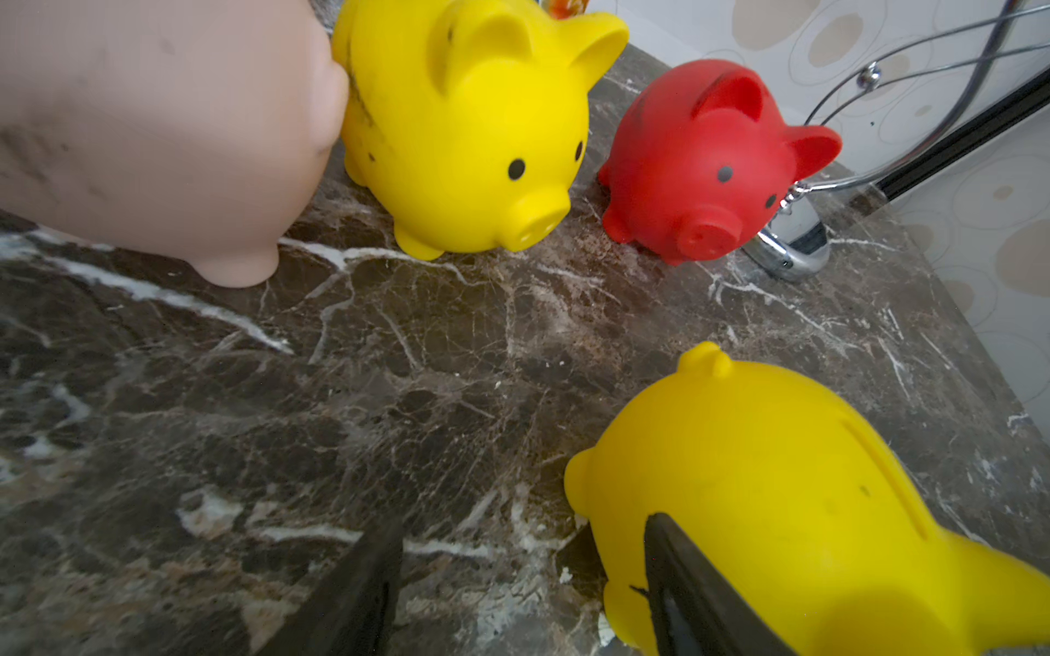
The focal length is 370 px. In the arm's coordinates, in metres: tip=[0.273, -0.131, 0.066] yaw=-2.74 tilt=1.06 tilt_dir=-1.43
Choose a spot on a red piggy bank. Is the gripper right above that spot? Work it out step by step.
Red piggy bank: pixel (705, 162)
Spot straight below the gripper: (456, 543)
Offset right in the image ~ 0.096 m
Offset up in the image ~ 0.163 m
Image right, in the arm's axes = (cos(yaw), sin(yaw)) = (cos(-2.74), sin(-2.74)) = (-0.920, -0.391)
Image up, in the arm's axes = (-sin(yaw), cos(yaw)) = (0.391, -0.920)
Move = offset right * image right + offset up * image up = 0.096 * (-0.920, -0.391) + 0.163 * (0.391, -0.920) = (-0.025, -0.187) m
Goal = tip + move = (0.273, -0.131) + (-0.025, -0.187) = (0.248, -0.318) m
Distance to move = sqrt((-0.025)**2 + (-0.187)**2) = 0.189 m
Lined up (within 0.02 m)? 0.189 >= 0.02, so no
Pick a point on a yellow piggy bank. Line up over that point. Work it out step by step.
Yellow piggy bank: pixel (472, 76)
Spot straight below the gripper: (456, 543)
Offset right in the image ~ -0.032 m (as if seen from straight overhead; perspective puts the point's pixel right of the landing spot)
Offset up in the image ~ 0.119 m
Image right, in the arm's axes = (cos(yaw), sin(yaw)) = (cos(-2.74), sin(-2.74)) = (-0.920, -0.391)
Image up, in the arm's axes = (-sin(yaw), cos(yaw)) = (0.391, -0.920)
Move = offset right * image right + offset up * image up = -0.032 * (-0.920, -0.391) + 0.119 * (0.391, -0.920) = (0.076, -0.097) m
Goal = tip + move = (0.273, -0.131) + (0.076, -0.097) = (0.349, -0.228) m
Distance to move = sqrt(0.076**2 + (-0.097)**2) = 0.123 m
Lined up to begin with (within 0.02 m)? 0.123 >= 0.02, so no
